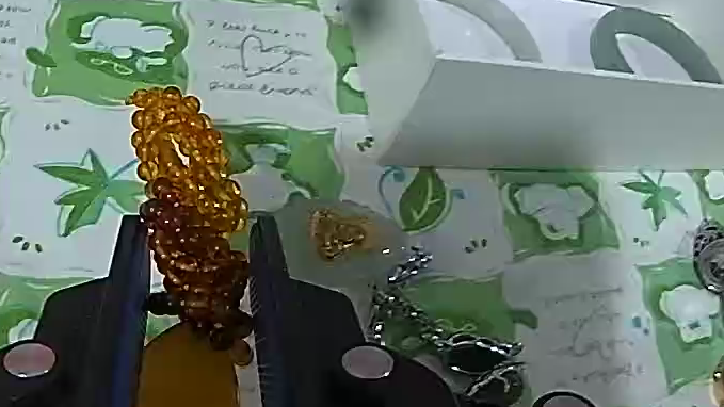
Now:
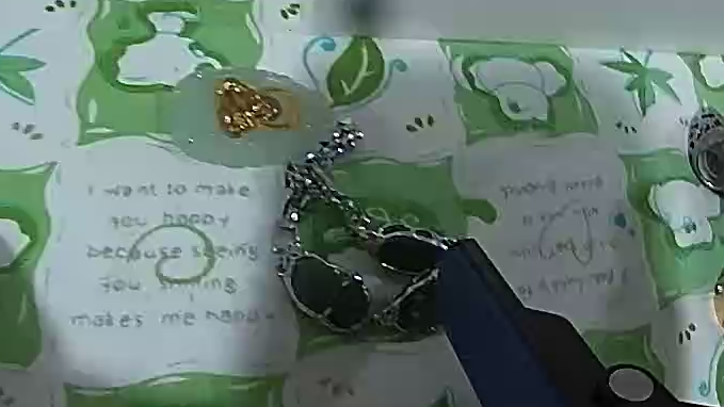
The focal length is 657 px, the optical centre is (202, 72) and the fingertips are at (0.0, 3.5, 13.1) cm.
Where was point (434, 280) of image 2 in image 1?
[497, 380]
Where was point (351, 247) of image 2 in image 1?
[423, 353]
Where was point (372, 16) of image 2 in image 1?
[438, 152]
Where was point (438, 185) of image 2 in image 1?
[492, 298]
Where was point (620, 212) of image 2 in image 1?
[636, 315]
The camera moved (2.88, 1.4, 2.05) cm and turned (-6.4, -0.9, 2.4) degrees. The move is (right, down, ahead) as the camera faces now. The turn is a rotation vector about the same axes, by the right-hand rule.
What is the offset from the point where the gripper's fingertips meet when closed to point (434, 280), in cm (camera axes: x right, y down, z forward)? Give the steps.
In image 1: (497, 380)
Lens distortion: too large to triangulate
Estimated depth ≈ 12.1 cm
Right of the camera ≈ 4.6 cm
Down from the camera ≈ 4.2 cm
Offset = (right, down, depth) - fingertips = (4.6, 4.2, 12.1) - (0.0, 3.5, 13.1) = (4.6, 0.7, -1.0) cm
Is that point where the fingertips would close? maybe
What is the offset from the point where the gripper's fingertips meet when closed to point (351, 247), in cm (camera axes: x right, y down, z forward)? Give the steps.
In image 1: (423, 353)
Lens distortion: too large to triangulate
Estimated depth ≈ 13.2 cm
Right of the camera ≈ 3.1 cm
Down from the camera ≈ 3.7 cm
Offset = (right, down, depth) - fingertips = (3.1, 3.7, 13.2) - (0.0, 3.5, 13.1) = (3.1, 0.2, 0.1) cm
Is that point where the fingertips would close? maybe
